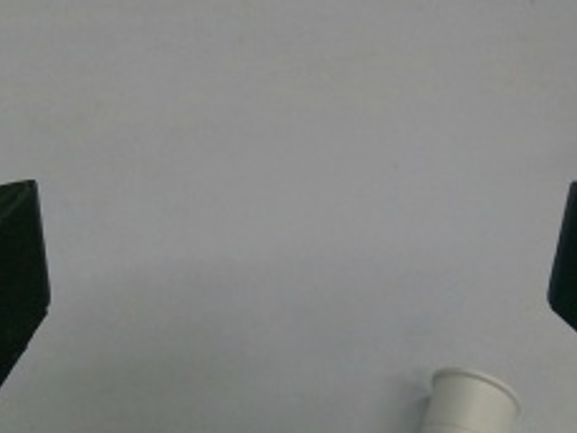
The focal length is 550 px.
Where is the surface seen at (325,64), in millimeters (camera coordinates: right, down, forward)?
(19, -79, 284)

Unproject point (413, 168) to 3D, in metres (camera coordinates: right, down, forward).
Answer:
(0.057, -0.022, 0.252)

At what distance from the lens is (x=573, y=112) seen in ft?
0.990

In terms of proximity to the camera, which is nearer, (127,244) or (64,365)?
(64,365)

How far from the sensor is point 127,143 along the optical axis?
226 mm

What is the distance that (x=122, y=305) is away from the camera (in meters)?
0.185

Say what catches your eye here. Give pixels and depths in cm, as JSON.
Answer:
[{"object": "tube", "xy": [461, 431], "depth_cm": 15.9}]

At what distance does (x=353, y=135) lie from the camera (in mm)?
257

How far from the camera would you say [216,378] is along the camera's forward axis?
6.98 inches

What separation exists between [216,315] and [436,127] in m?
0.149

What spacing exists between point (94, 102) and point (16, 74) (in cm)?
3.8

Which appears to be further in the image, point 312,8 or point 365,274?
point 312,8

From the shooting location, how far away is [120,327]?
180 millimetres

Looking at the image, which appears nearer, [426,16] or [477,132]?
[477,132]

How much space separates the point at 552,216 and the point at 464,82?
0.294ft

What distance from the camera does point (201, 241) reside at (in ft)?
0.676

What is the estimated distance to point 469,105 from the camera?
288mm

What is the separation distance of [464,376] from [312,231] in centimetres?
7.9
